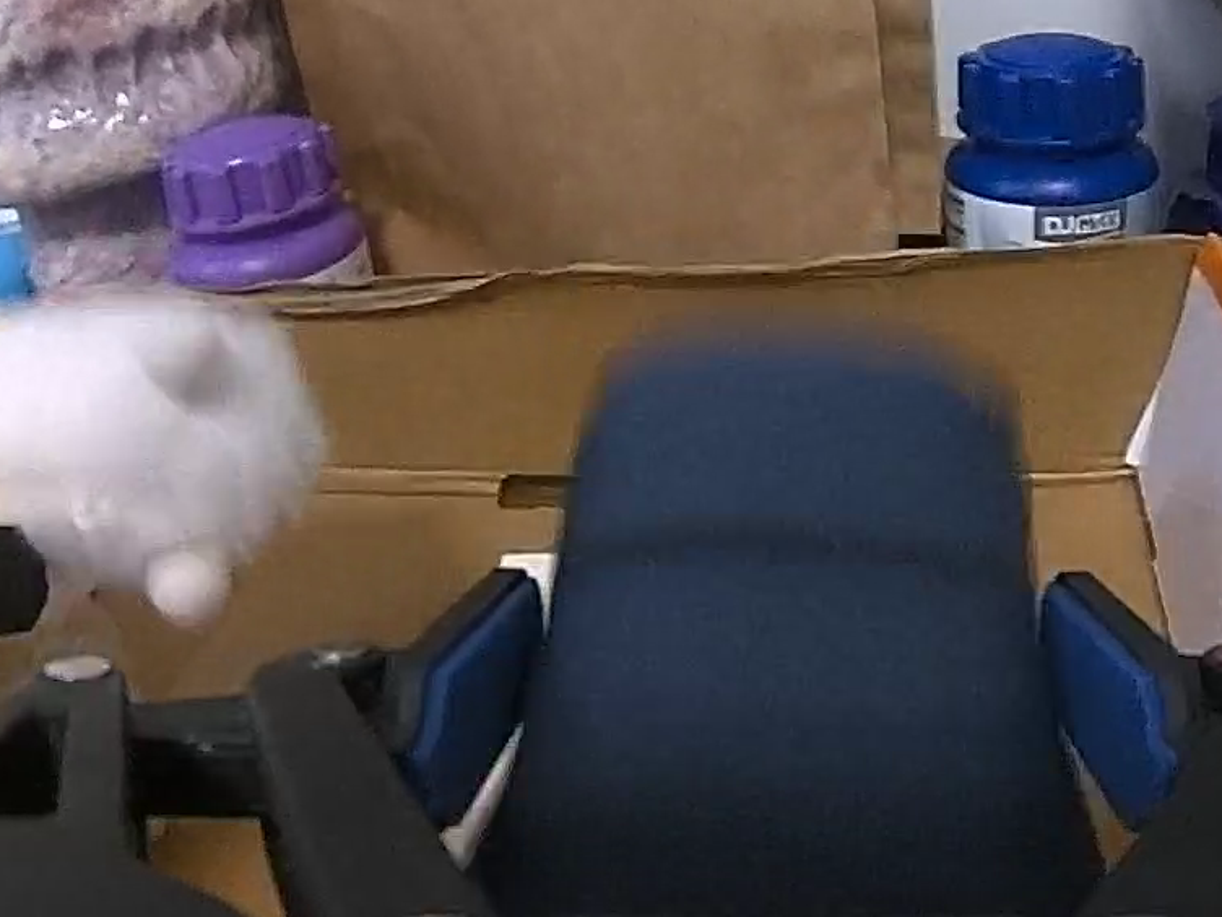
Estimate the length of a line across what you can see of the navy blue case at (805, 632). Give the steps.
True size ~ 5.3 cm
Edge pixels: (545, 632), (1040, 632)
Size in the image = 1040 - 545 = 495 px
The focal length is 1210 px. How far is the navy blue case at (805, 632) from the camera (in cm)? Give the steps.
Depth = focal length * true size / size in the image = 1210 * 5.3 / 495 = 13.0 cm
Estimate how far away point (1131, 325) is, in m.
0.289
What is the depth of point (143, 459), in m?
0.171
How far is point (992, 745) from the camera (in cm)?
11.0
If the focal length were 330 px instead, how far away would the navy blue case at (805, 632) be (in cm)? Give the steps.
Depth = focal length * true size / size in the image = 330 * 5.3 / 495 = 3.5 cm
